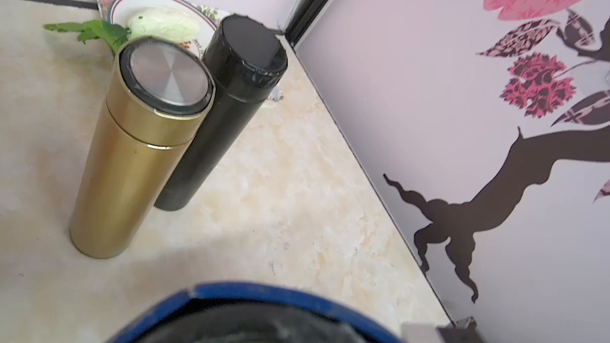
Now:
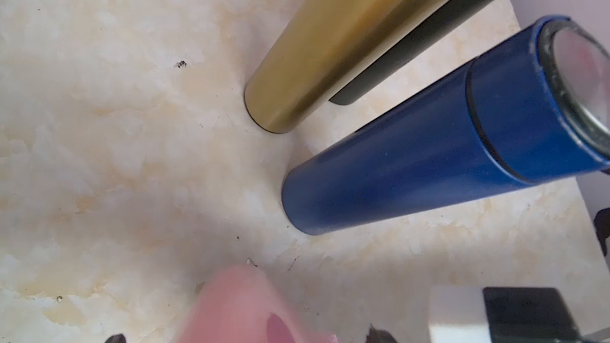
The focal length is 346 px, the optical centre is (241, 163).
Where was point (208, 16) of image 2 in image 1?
[23, 160]
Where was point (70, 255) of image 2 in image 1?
out of view
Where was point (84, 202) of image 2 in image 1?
out of view
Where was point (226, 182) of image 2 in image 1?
[57, 326]
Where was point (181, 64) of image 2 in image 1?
out of view
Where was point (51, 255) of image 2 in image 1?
out of view
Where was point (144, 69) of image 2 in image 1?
out of view
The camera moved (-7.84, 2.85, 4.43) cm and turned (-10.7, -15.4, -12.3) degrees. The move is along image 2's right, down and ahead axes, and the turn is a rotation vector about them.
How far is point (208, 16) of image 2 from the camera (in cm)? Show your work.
Match in image 1: (23, 160)
Lens distortion: small, but non-square pixels can throw off triangulation
Depth ≈ 35.1 cm
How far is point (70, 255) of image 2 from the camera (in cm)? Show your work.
Match in image 1: out of view, so can't triangulate
Depth ≈ 25.1 cm
